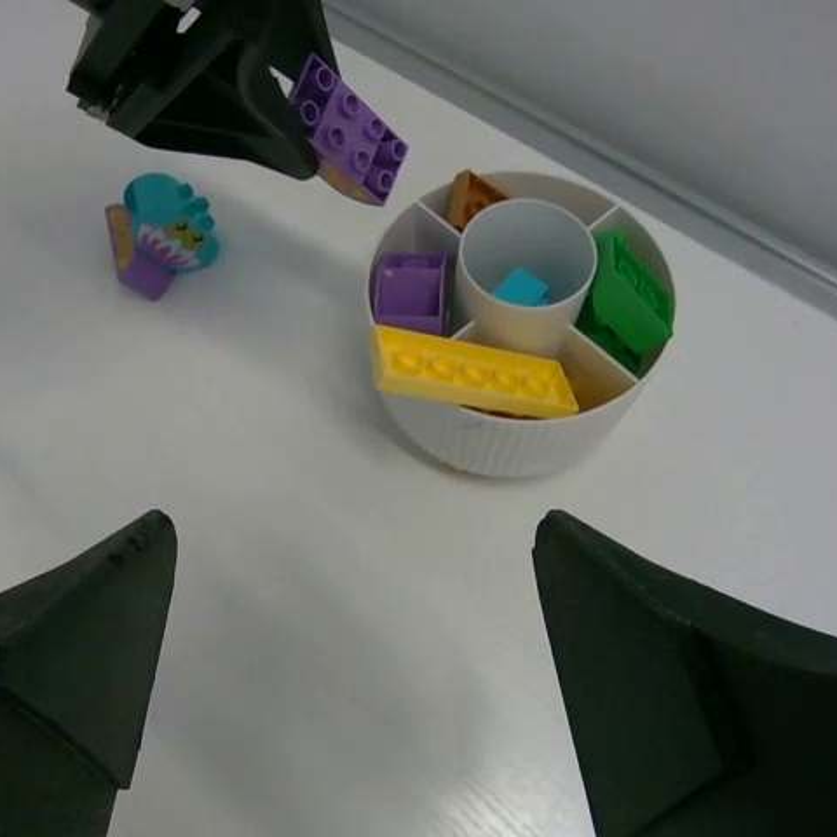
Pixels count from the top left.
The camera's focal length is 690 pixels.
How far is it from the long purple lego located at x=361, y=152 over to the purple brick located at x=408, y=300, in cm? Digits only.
7.0

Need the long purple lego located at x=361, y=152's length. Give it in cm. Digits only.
5.9

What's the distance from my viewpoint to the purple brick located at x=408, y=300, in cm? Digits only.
32.8

